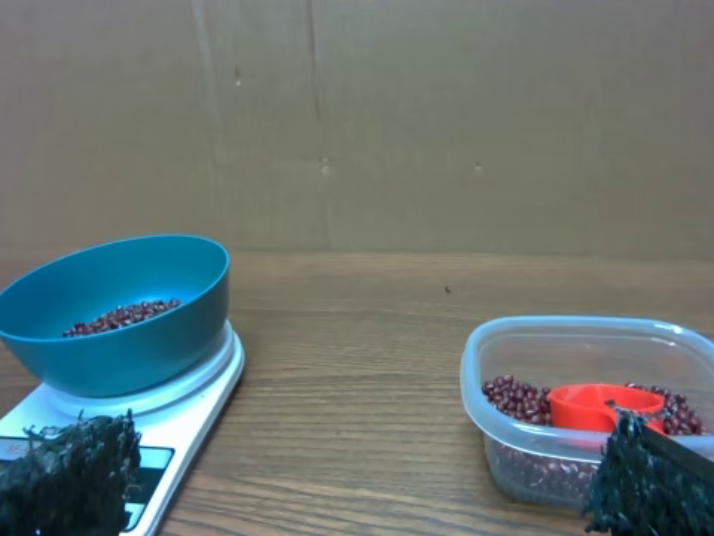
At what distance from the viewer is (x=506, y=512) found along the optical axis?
281 millimetres

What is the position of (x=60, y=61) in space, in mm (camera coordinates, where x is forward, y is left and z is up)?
(616, 374, 260)

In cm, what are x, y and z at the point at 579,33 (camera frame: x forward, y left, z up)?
(49.2, -23.3, 24.5)

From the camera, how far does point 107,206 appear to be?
0.69 m

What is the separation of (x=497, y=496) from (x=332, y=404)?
0.14 meters

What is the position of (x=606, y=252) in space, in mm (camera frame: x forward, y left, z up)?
(579, -306, 19)

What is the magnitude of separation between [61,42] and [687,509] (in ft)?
2.45

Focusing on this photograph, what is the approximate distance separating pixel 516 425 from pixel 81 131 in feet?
2.16

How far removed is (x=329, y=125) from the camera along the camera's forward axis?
23.04 inches

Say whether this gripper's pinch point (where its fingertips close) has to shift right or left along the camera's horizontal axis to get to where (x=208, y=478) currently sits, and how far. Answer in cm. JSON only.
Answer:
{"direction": "left", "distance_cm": 10.1}

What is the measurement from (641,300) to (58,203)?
2.512ft

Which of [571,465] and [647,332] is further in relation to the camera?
[647,332]

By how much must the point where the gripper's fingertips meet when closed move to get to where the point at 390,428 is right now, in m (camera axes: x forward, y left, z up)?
(0.256, -0.021, -0.082)

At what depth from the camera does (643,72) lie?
494 mm

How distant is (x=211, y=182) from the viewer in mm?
645

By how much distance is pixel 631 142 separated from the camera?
52.4 centimetres

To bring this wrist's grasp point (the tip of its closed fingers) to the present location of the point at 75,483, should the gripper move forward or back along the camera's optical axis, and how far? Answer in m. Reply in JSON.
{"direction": "back", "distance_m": 0.017}

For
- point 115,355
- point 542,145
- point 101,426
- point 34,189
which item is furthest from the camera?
point 34,189

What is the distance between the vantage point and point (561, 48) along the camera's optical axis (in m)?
0.50

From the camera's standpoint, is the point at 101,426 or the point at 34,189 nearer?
the point at 101,426

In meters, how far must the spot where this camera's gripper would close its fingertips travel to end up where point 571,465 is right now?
0.20

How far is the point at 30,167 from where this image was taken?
0.69 meters

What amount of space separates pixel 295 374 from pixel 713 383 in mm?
301

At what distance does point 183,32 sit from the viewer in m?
0.57

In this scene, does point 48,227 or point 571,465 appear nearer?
point 571,465

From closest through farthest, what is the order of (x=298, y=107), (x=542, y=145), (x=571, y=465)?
(x=571, y=465), (x=542, y=145), (x=298, y=107)

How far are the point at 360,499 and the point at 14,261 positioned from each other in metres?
0.65
